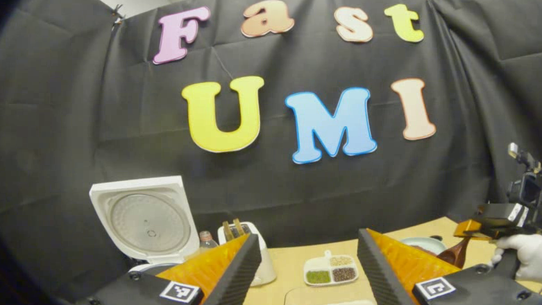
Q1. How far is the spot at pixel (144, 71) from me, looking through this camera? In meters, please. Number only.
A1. 0.889

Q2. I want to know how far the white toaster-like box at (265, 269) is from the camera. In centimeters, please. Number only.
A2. 59.3

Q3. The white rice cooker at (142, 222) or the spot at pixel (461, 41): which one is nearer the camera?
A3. white rice cooker at (142, 222)

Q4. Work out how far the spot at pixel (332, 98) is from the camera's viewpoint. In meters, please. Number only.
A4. 0.881

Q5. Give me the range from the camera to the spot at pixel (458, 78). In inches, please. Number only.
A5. 28.8

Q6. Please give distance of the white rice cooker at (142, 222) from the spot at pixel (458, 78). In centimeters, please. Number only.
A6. 140.1

